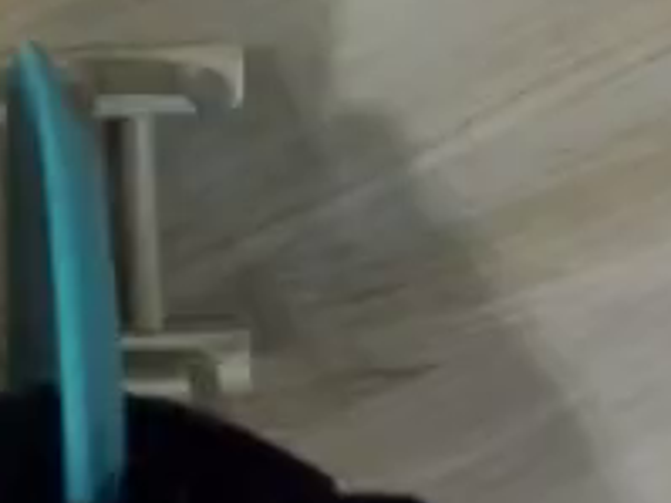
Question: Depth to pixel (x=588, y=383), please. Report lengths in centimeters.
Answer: Roughly 33.1 centimeters from the viewpoint.

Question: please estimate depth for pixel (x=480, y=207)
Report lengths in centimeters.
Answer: Approximately 31.7 centimeters.

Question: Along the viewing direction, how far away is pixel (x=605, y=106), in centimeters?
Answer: 31.9 centimeters.

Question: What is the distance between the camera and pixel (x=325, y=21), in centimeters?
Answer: About 30.2 centimeters.

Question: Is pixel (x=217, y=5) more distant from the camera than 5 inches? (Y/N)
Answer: Y.

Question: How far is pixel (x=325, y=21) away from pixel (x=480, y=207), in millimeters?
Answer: It comes to 60 millimeters.

